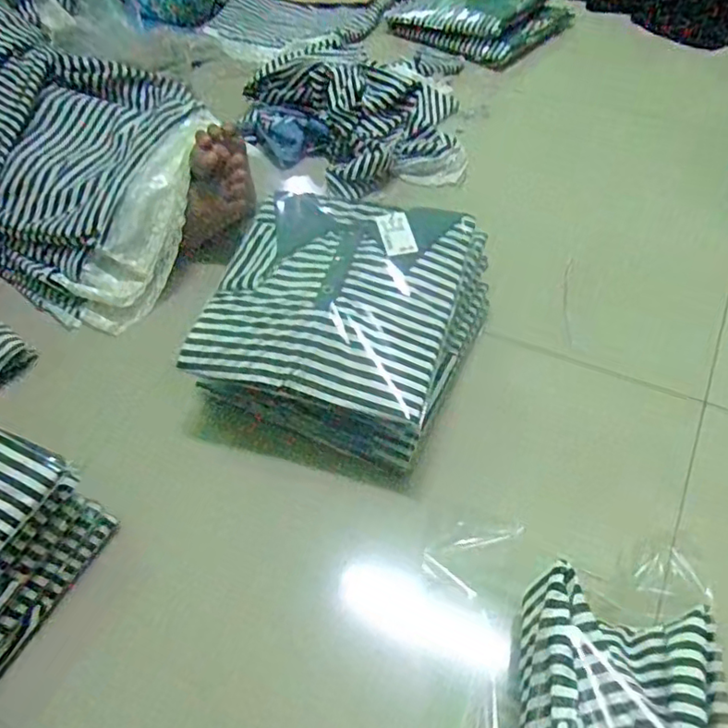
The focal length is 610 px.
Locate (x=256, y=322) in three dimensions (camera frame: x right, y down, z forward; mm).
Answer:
(-116, -44, 653)

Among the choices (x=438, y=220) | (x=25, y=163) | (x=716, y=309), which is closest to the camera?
(x=438, y=220)

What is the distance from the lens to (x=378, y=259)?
0.674 metres

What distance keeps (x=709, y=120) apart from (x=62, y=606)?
47.32 inches

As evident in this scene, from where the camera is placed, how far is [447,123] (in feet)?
3.462

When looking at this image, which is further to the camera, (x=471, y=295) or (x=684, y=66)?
(x=684, y=66)

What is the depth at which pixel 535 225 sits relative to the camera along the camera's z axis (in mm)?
904

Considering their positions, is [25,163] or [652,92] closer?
[25,163]

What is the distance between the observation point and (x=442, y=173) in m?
0.981

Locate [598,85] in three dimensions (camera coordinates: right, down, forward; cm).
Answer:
(44.4, -52.8, 115.1)

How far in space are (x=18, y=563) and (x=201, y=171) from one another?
1.725 feet

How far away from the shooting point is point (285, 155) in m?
1.044

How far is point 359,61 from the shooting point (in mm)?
1011

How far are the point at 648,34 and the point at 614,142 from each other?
39.5cm

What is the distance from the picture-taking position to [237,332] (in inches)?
25.61

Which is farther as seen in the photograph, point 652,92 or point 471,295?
point 652,92

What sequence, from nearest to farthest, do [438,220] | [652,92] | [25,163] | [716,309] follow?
[438,220], [716,309], [25,163], [652,92]

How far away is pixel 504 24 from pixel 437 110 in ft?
0.933

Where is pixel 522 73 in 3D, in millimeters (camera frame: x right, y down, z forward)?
(310, -568, 1187)

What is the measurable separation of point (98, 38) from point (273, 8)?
0.428m

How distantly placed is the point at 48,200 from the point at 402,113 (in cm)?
55.9

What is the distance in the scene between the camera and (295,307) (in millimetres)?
658

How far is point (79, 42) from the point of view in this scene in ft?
3.704
